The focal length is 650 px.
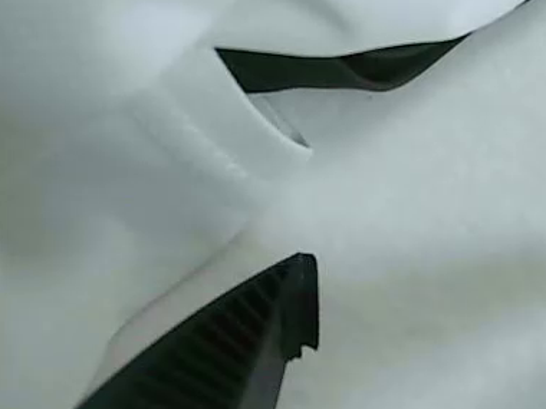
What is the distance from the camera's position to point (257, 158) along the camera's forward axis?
0.135 metres

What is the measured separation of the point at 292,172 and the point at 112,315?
0.046 metres

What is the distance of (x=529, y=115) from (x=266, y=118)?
0.056 meters

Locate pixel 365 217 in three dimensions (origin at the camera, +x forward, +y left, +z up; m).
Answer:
(0.134, -0.019, -0.003)

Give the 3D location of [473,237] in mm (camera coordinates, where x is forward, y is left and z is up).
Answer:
(132, -42, -7)

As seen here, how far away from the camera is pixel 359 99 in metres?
0.136

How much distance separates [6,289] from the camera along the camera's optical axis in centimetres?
13.9

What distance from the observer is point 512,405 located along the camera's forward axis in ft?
0.425

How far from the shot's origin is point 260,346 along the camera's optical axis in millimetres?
104

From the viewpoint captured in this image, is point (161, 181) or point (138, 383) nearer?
point (138, 383)

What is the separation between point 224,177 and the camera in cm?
13.5

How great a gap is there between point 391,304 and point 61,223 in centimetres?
6.9

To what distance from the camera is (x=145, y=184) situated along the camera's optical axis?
0.445 ft

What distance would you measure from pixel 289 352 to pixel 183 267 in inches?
1.20

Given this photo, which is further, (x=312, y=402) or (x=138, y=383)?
(x=312, y=402)

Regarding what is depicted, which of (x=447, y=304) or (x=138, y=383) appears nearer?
(x=138, y=383)

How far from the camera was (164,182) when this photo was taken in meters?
0.135

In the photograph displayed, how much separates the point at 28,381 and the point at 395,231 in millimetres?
80

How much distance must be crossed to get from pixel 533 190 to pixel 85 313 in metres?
0.096

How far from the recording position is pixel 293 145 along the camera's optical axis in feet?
0.443

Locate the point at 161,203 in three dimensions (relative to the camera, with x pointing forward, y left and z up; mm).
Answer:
(136, 22, 0)
